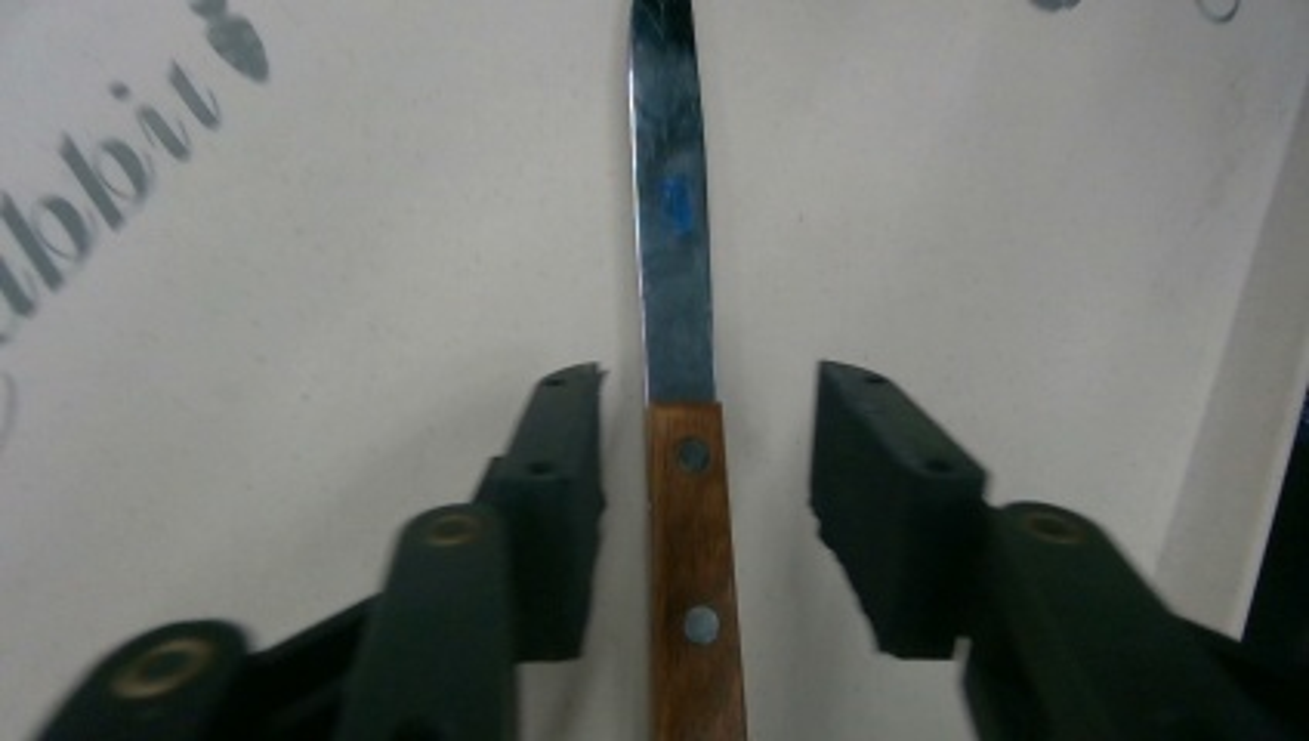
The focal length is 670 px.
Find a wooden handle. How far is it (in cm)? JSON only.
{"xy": [696, 696], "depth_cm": 9.0}
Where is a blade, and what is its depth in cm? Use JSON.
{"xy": [671, 186], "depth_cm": 12.6}
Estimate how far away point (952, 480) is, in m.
0.07
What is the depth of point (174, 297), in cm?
11.2
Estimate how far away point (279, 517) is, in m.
0.11
